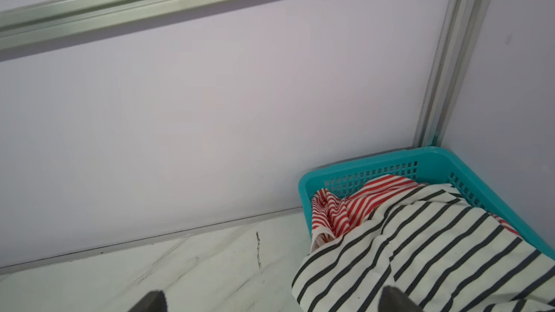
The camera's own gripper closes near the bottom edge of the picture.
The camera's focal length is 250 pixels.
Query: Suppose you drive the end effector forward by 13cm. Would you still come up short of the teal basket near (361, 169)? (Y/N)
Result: Y.
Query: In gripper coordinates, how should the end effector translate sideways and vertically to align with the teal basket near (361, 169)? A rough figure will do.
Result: Right by 16cm and down by 12cm.
